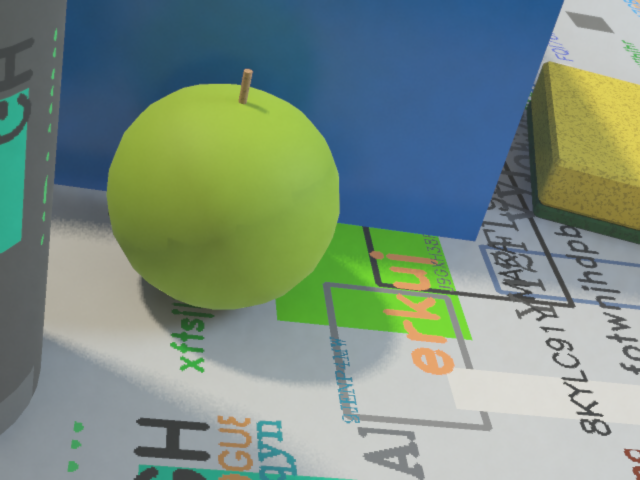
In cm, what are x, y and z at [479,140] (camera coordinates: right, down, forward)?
(5.7, -3.6, 35.4)

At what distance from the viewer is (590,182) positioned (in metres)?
0.392

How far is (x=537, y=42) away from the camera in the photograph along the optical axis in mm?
333

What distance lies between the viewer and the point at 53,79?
0.207 m

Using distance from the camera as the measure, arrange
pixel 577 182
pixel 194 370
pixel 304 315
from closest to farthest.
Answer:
pixel 194 370
pixel 304 315
pixel 577 182

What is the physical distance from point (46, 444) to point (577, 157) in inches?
9.47

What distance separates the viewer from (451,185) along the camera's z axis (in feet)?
1.195

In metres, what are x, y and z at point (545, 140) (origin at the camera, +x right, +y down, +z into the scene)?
(0.096, -0.043, 0.420)

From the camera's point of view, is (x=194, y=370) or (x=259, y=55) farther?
(x=259, y=55)

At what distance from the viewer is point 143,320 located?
0.302 m

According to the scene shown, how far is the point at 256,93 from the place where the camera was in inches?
11.72

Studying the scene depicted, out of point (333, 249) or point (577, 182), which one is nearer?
point (333, 249)

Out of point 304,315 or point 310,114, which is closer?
point 304,315

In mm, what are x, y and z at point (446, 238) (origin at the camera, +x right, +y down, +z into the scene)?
(49, -1, 378)

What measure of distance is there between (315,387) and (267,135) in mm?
76

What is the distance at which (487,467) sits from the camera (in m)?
0.282

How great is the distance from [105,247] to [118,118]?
1.80 inches

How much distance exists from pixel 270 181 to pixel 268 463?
77 millimetres

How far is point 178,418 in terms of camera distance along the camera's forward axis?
27.2 centimetres

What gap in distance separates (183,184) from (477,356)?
0.116 metres

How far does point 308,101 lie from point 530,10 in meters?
0.080

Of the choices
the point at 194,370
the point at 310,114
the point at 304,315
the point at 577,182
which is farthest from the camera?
the point at 577,182

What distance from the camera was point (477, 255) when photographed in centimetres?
37.2
